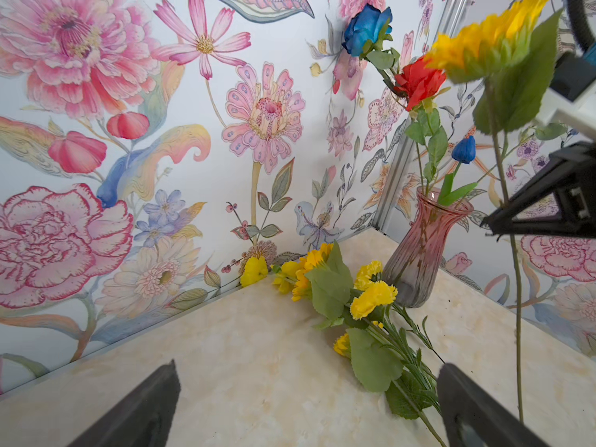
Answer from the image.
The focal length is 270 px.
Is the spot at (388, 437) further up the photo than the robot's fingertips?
No.
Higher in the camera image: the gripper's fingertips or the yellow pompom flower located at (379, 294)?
The yellow pompom flower located at (379, 294) is higher in the camera image.
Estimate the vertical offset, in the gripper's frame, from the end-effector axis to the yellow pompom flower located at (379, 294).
You'd move 147 millimetres down.
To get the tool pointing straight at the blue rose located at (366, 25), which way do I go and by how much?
Translate 84 millimetres right and 164 millimetres up.
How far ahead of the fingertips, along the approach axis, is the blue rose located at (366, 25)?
Approximately 410 millimetres.
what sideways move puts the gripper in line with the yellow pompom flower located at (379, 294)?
96 millimetres right, approximately.
